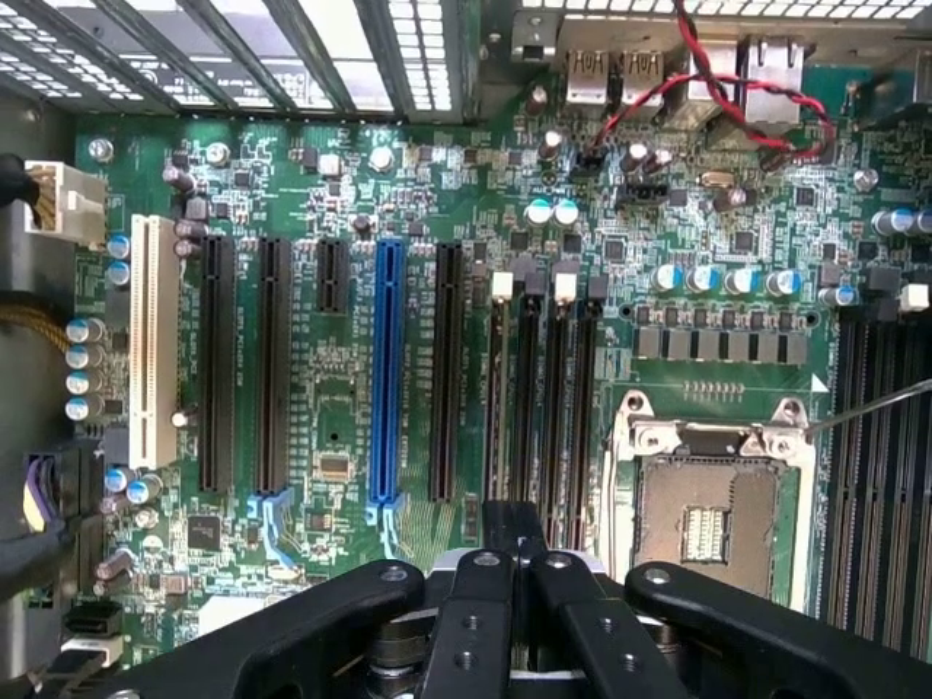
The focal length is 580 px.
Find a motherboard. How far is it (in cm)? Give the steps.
Location: (367, 331)
Opposite edges: (76, 392), (837, 340)
Size in pixels = √((837 − 76)² + (392 − 340)²) = 763 px
Real size ≈ 27.0 cm
Depth = focal length × real size / size in pixels = 580 × 27.0 / 763 = 20.5 cm
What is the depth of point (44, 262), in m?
0.198
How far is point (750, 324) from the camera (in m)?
0.203
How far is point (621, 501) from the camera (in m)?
0.206
